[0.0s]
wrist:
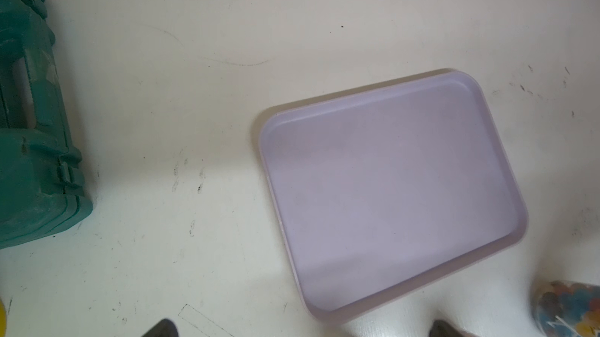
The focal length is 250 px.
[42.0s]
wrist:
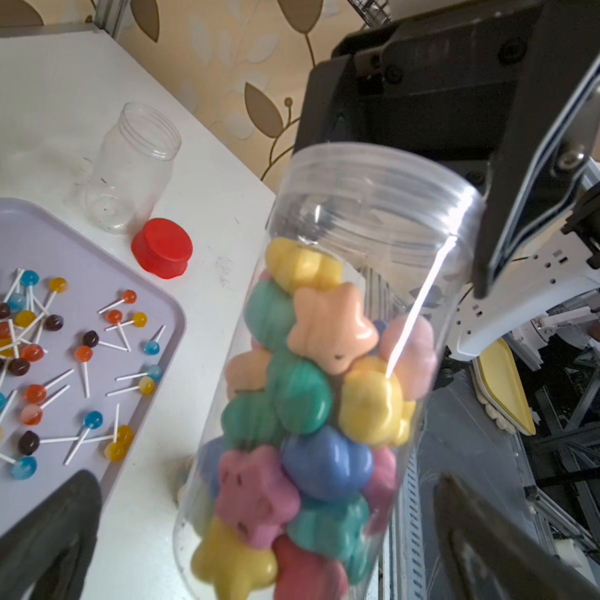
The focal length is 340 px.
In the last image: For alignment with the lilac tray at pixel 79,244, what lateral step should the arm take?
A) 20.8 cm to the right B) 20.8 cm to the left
B
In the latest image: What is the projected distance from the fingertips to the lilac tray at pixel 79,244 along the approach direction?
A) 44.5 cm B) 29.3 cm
B
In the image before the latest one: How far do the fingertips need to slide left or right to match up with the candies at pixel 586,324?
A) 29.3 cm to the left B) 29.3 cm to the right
B
